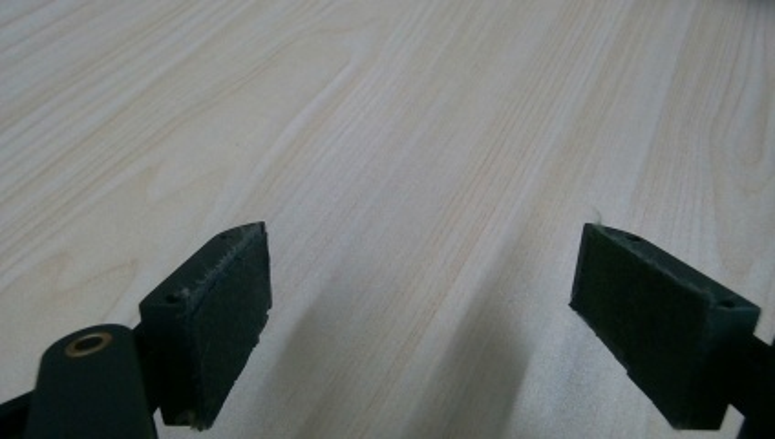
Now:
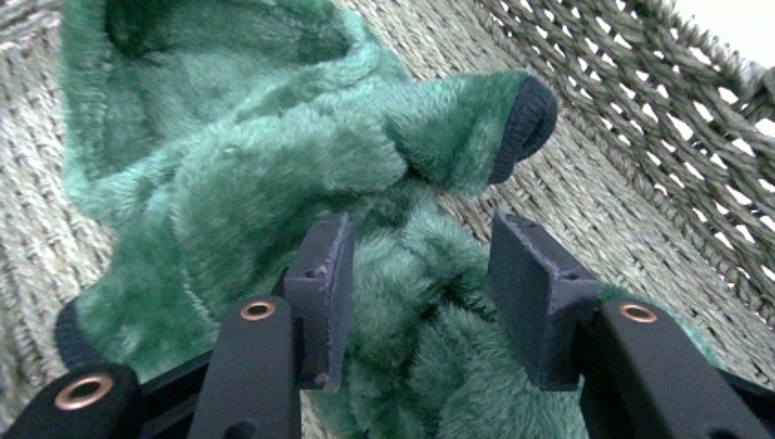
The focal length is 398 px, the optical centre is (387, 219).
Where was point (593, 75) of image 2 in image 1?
out of view
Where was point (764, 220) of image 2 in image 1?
out of view
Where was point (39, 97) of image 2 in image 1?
out of view
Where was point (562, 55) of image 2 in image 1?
out of view
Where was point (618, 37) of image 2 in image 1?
out of view
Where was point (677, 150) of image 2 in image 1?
out of view
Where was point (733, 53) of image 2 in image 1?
out of view
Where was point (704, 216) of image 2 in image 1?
out of view
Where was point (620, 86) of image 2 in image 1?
out of view
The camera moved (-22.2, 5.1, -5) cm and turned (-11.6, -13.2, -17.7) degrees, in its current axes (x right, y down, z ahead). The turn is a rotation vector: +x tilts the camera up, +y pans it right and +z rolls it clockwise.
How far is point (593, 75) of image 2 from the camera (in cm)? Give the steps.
In image 1: out of view, so can't triangulate
Estimated depth: about 15.8 cm
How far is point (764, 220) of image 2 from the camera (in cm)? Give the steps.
In image 1: out of view, so can't triangulate
Estimated depth: about 12.9 cm
